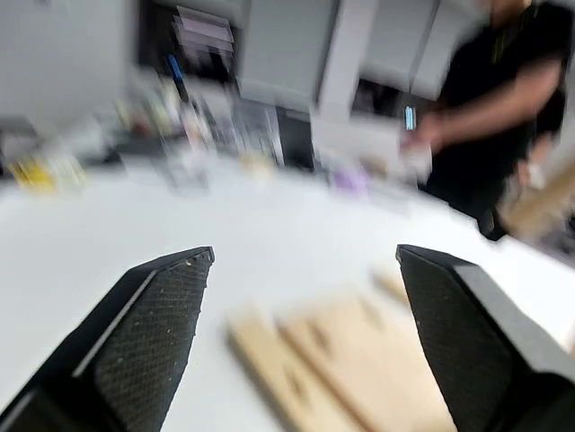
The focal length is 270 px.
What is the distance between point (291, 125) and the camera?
1.06 m

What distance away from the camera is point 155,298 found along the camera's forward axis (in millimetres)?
65

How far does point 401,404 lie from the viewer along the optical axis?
0.822ft

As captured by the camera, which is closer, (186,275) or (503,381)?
(503,381)

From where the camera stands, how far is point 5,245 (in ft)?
1.19

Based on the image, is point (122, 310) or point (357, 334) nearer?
point (122, 310)

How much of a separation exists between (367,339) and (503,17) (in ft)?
3.78

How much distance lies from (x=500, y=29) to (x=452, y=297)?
48.55 inches

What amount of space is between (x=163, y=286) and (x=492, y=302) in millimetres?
75

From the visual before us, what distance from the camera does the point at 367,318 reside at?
36.0cm

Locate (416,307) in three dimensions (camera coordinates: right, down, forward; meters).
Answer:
(0.037, 0.022, 0.084)

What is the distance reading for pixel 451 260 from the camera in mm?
74

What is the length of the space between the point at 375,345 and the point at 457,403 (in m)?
0.27

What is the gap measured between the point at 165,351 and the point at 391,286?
0.45 m

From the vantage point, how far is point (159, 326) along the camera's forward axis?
0.217 feet

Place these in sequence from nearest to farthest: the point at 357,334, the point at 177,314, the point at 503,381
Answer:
the point at 503,381
the point at 177,314
the point at 357,334

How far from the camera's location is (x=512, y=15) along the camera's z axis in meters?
0.85

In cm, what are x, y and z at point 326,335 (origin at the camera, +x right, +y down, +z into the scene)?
(3.4, 11.7, 31.6)

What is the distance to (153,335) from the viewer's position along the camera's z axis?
0.209ft

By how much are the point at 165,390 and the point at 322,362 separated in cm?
23.8

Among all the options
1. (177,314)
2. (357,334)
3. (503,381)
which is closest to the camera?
(503,381)

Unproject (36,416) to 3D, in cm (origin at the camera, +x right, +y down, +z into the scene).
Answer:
(-4.0, 2.7, 4.0)
